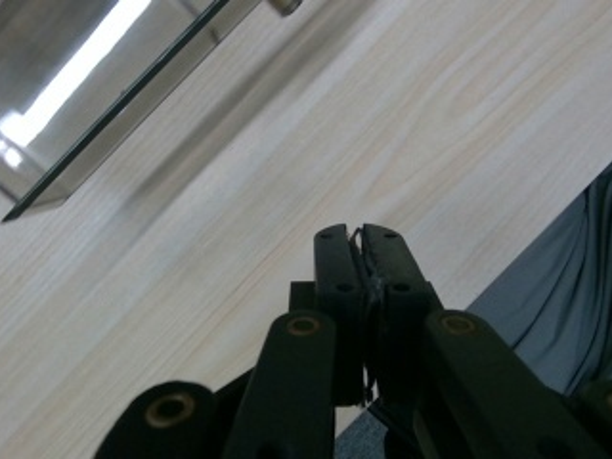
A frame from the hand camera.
[INFO] point column 148, row 196 distance to camera: 17.4 cm
[INFO] measured distance point column 314, row 171 to point column 599, row 125: 12.7 cm
[INFO] point column 314, row 171 depth (from camera): 17.5 cm
